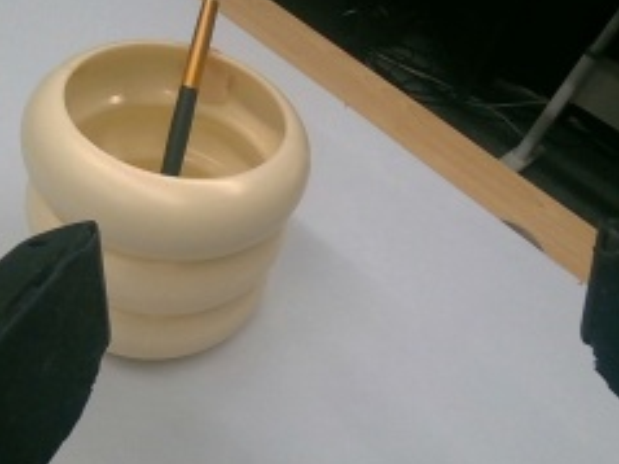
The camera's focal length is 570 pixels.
What's the depth to pixel [410, 387], in inches?
=> Approximately 10.7 inches.
Let me check the distance from pixel [410, 387] to pixel [247, 37]. Give it in inches.
=> Approximately 11.9 inches.
Looking at this photo, what's the depth of pixel [560, 146], in inches?
=> Approximately 77.0 inches.
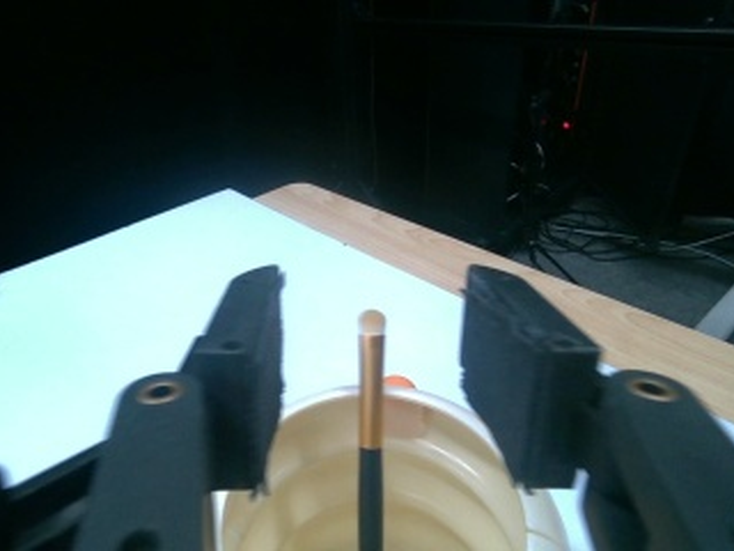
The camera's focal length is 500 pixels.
What's the depth to pixel [592, 423], in inches?
=> Approximately 2.8 inches.
Let me check the distance from pixel [170, 336] to pixel [592, 423]. Give it in inches.
=> Approximately 12.7 inches.
Looking at this photo, what's the depth of pixel [125, 97], in inches?
=> Approximately 34.4 inches.
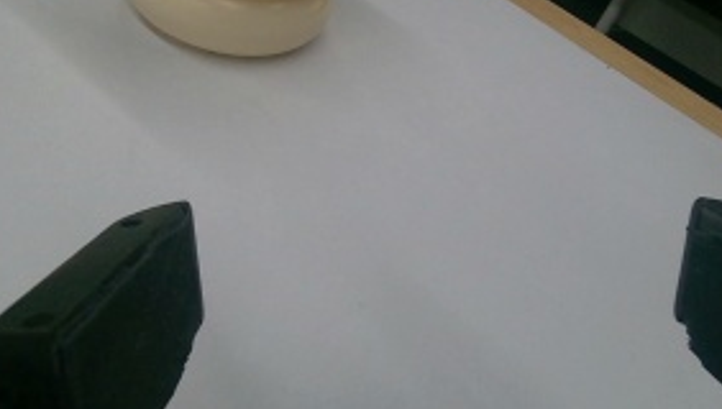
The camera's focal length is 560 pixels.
What's the depth to pixel [165, 146], in inches?
=> Approximately 8.8 inches.
Let me check the distance from pixel [165, 146] to pixel [428, 146]. Give it in inches.
=> Approximately 4.7 inches.
Looking at this photo, what's the depth of pixel [270, 377], in inches?
=> Approximately 6.9 inches.
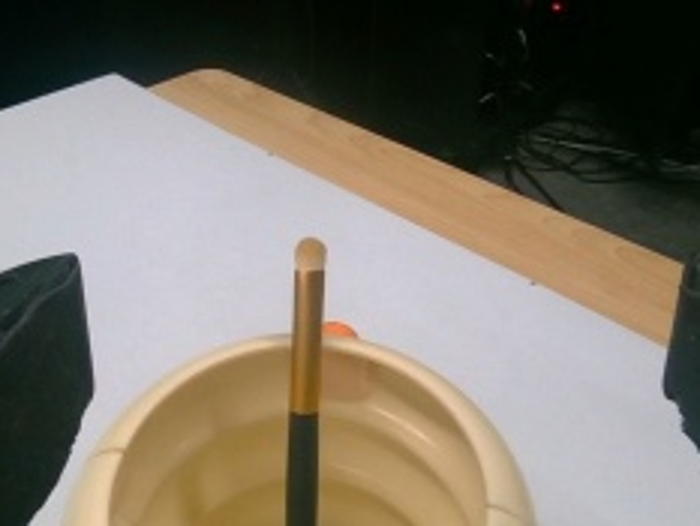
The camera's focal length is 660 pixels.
What's the depth to pixel [178, 34], in inches?
=> Approximately 47.8 inches.
Let me check the distance from pixel [307, 383] to pixel [178, 34]. Give it in inches.
=> Approximately 47.3 inches.
Looking at this photo, what's the depth of pixel [106, 356], in inches?
=> Approximately 11.6 inches.
